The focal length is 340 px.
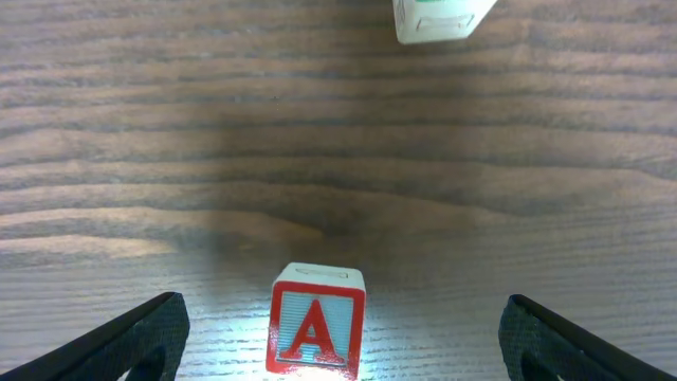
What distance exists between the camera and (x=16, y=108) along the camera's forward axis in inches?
5.56

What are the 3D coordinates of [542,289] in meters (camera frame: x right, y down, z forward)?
(0.082, 0.040, 0.139)

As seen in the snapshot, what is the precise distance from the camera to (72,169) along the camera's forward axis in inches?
5.53

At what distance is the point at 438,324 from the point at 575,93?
0.365 feet

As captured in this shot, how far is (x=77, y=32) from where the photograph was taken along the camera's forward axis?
14.2 centimetres

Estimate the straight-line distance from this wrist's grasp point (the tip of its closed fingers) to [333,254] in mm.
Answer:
45

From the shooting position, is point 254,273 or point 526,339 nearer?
point 526,339

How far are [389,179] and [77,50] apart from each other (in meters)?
0.141

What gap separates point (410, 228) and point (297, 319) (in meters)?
0.058

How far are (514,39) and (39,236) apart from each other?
0.698ft

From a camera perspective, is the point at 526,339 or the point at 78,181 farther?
the point at 78,181

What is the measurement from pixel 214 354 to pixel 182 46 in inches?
5.01

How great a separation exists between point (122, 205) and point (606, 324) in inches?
8.05

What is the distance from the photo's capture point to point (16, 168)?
140mm

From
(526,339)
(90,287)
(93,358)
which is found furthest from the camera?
(90,287)

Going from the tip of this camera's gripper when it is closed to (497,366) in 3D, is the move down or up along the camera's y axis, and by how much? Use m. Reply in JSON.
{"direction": "down", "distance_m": 0.038}

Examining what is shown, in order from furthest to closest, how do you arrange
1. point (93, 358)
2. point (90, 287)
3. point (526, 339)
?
point (90, 287)
point (526, 339)
point (93, 358)

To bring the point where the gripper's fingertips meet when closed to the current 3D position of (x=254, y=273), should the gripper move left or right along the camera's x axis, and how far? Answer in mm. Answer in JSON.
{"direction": "left", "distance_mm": 34}

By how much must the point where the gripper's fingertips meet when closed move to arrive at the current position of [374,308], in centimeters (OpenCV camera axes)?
(1.5, 1.4, 4.4)

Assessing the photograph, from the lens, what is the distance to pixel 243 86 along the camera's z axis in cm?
14.2

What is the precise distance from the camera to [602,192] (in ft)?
0.461

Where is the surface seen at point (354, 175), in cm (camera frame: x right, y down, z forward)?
(0.6, -0.7, 14.1)

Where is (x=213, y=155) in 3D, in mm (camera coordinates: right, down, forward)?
(-52, -15, 141)

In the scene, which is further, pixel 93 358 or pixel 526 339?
pixel 526 339

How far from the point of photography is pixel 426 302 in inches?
5.48

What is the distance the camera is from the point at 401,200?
0.140 m

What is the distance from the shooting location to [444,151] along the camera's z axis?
14.1 centimetres
